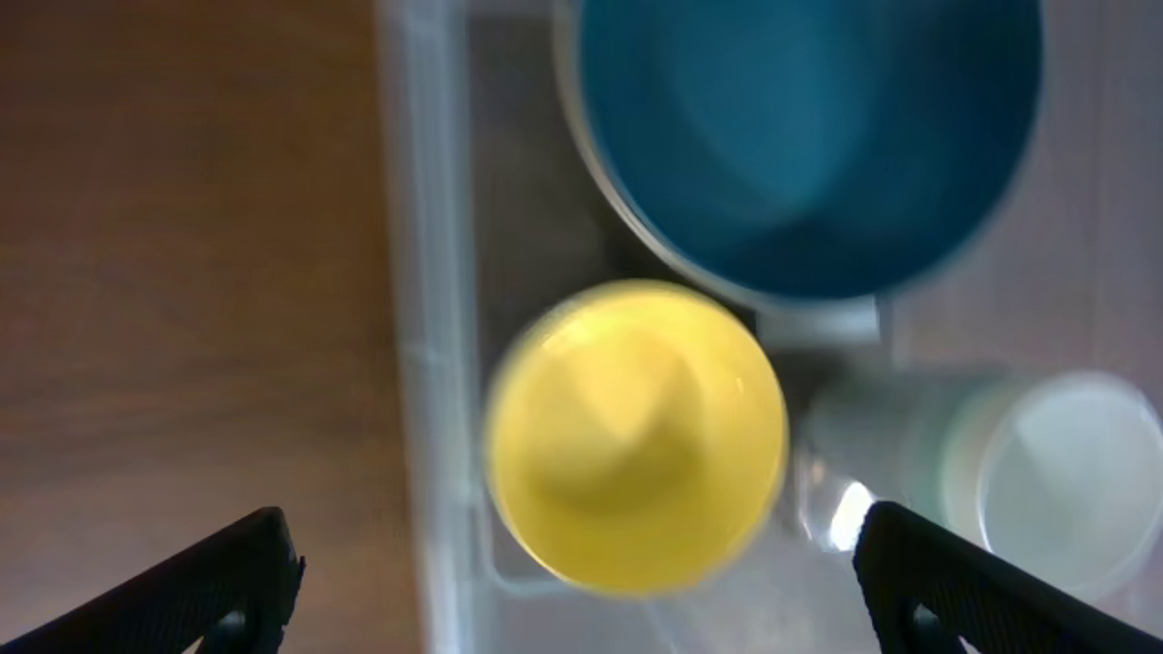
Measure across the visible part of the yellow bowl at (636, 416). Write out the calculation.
Physical size ≈ 12.2 cm
Edges: (488, 445), (786, 431)
Size in the image = √((786 − 488)² + (445 − 431)²) = 298 px
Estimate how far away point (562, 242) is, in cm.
28.5
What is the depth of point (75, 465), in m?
0.250
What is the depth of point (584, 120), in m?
0.224
